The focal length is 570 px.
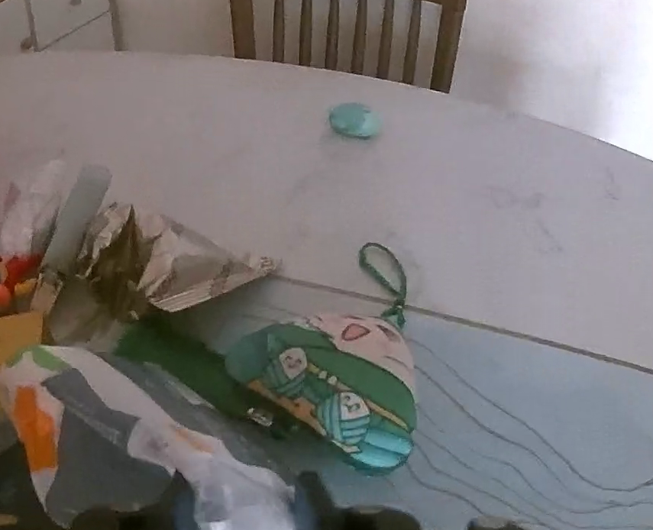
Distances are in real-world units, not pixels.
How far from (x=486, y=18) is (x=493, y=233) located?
2.911 ft

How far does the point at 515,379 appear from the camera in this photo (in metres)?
0.253

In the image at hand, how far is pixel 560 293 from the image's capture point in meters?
0.302

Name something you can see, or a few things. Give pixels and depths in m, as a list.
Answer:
- printed plastic bag [101,419]: 0.140 m

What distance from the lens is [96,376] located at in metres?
0.149

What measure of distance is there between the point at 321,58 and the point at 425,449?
1022mm

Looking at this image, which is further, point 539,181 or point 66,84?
point 66,84

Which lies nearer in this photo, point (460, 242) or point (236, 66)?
point (460, 242)

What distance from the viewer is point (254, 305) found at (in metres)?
0.276

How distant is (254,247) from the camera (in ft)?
1.017

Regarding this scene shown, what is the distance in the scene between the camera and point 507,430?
0.230 m

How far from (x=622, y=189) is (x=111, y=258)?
14.62 inches

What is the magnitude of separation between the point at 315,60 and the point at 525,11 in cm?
44.1

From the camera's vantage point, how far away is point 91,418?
0.141 m

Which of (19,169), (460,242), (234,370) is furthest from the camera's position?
(19,169)

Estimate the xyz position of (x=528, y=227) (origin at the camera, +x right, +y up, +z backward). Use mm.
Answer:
(128, 27, -347)

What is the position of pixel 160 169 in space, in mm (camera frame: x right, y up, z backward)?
(-110, 67, -371)

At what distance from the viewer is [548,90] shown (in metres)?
1.107
